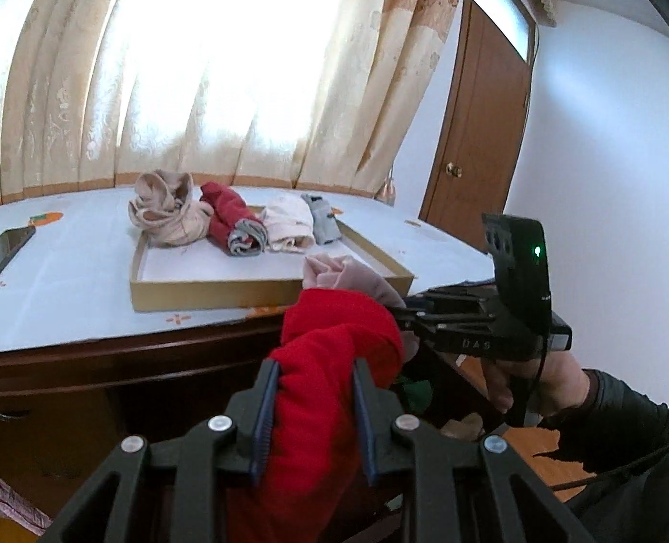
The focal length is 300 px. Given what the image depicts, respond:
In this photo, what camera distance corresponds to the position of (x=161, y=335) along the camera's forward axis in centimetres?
18.9

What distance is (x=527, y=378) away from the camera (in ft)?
0.553

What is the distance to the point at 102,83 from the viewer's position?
0.369 meters

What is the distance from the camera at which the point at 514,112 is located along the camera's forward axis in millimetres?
1262

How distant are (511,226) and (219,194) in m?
0.341

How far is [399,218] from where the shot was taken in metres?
0.757

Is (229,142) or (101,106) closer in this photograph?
(101,106)

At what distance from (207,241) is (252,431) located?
32.3cm

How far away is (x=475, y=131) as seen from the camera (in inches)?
44.87

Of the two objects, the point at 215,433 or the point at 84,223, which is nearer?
the point at 215,433

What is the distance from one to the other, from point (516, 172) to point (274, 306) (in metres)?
1.837

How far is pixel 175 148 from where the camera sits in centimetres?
56.4

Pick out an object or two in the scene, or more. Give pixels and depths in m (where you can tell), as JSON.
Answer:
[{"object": "bench", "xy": [56, 295]}, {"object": "flat brown cardboard box", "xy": [206, 295], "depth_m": 0.222}]

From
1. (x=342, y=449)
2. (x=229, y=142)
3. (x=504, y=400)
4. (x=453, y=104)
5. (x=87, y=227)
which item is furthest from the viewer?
(x=453, y=104)

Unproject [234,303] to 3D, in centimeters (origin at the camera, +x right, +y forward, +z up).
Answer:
(-8.4, 23.7, -2.6)

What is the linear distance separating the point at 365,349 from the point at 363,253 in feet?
0.985

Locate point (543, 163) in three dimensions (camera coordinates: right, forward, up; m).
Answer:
(1.242, 1.345, 0.657)

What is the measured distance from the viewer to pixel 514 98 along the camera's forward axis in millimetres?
1214
